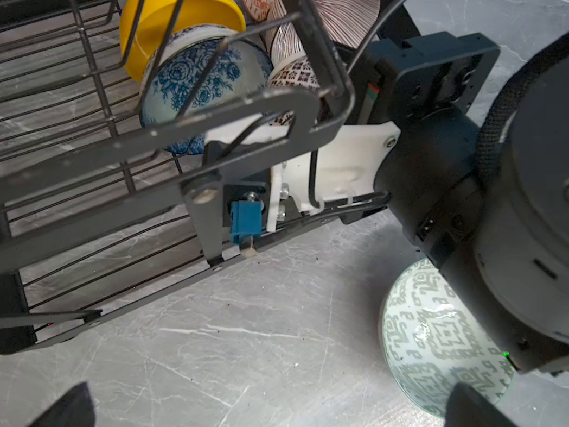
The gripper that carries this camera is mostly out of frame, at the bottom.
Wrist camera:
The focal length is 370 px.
The lateral correction needed for the blue-white floral bowl near [240, 71] is to the left.
The gripper's remaining advance to be level with the blue-white floral bowl near [240, 71] is 28.6 cm.
Seen from the wrist camera, the yellow bowl near [207, 7] is offset from the fingertips by 4.9 cm to the left.
The picture puts the yellow bowl near [207, 7] at a depth of 29.2 cm.
Aiming the end effector at the yellow bowl near [207, 7] requires, in the camera image, a move up.
